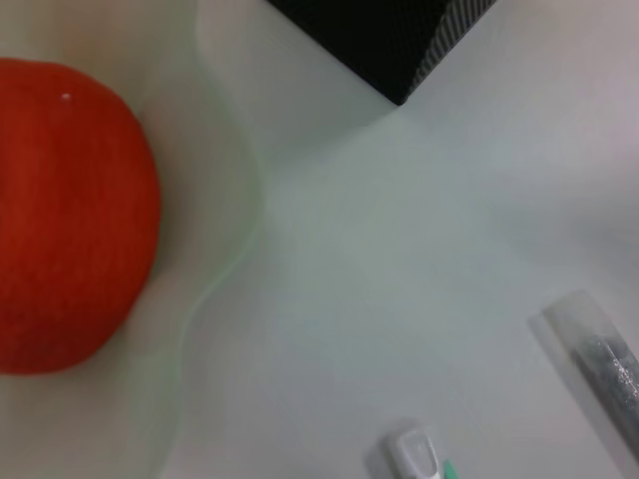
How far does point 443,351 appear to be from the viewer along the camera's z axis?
19.9 cm

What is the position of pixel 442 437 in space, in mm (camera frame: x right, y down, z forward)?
(41, 61, 192)

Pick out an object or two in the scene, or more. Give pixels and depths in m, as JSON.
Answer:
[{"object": "plate", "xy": [205, 215], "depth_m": 0.189}, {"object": "orange", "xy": [70, 214], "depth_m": 0.145}]

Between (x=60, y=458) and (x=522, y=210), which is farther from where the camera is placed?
(x=522, y=210)

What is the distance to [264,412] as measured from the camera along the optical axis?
19.2cm

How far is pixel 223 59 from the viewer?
0.726 ft

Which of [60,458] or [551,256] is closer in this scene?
[60,458]

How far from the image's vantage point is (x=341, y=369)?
19.6 centimetres

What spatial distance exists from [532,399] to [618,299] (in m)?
0.046

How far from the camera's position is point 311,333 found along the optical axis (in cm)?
19.8

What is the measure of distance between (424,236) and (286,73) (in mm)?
77

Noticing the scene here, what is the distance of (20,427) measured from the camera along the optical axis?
0.603 feet

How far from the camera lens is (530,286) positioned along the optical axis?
0.206m

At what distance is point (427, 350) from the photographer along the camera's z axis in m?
0.199

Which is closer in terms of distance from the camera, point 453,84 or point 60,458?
point 60,458

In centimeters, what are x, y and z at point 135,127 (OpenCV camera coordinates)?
(-5.0, -3.3, 17.3)

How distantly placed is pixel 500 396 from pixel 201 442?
3.76 inches

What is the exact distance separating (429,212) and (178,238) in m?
0.086
